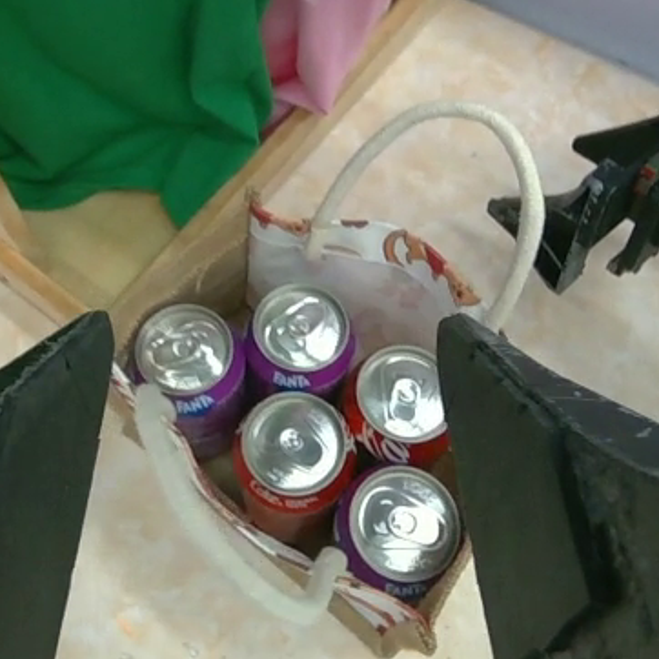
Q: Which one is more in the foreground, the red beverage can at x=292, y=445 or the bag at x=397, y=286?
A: The red beverage can sits closer.
